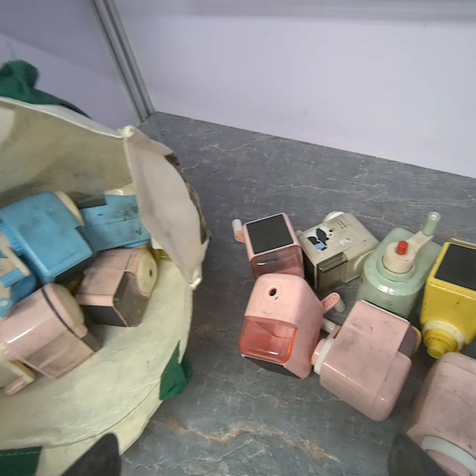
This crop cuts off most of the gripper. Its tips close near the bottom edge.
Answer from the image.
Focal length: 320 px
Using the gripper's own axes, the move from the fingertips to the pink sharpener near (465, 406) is 14.6 cm right, 8.4 cm down and 9.6 cm forward.
